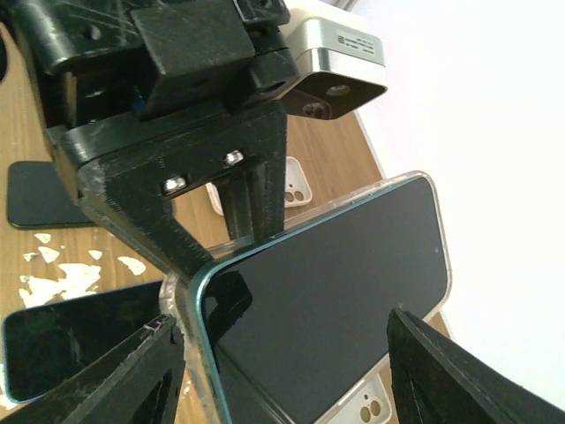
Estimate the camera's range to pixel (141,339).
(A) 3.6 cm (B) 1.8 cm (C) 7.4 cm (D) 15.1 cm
C
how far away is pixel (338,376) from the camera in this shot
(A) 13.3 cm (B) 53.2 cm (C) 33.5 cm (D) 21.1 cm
A
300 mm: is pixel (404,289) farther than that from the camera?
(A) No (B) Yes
A
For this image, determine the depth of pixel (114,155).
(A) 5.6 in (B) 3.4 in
B
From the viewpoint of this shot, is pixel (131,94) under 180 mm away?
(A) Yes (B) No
A
